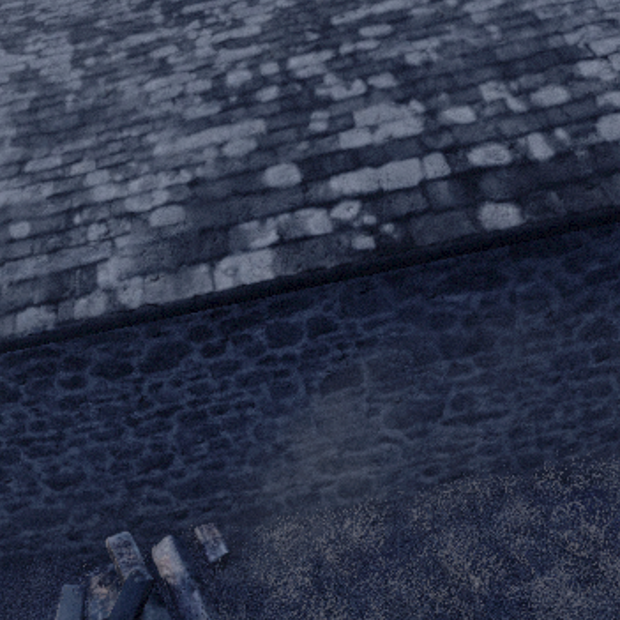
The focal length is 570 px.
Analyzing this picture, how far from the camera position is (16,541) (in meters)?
5.76

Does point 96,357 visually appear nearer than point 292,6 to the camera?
Yes

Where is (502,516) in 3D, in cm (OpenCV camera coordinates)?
(170, 181, 564)

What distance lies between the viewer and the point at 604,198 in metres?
4.92

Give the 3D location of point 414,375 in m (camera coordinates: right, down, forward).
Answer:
(0.94, 0.56, 5.52)

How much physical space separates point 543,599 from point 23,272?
16.5ft

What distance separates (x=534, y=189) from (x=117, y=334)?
12.8 ft

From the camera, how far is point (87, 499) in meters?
5.66

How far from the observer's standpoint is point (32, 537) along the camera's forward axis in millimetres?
5764

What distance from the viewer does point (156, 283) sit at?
191 inches

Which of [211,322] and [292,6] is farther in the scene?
[292,6]

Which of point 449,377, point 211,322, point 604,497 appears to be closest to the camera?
point 211,322

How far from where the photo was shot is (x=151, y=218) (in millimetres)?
5147

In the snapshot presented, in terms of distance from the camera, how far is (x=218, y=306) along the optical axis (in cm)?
487

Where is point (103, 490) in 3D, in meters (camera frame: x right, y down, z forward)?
(-2.05, 1.72, 5.64)

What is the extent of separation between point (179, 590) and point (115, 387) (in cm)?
181

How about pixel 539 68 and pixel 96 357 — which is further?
pixel 539 68

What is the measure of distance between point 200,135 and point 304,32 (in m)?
1.82

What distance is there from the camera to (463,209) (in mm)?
4970

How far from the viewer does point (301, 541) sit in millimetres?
5603

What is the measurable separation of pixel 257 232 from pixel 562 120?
9.91ft

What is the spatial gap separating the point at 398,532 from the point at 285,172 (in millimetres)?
3469

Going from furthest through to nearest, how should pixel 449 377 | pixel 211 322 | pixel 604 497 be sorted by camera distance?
pixel 604 497, pixel 449 377, pixel 211 322
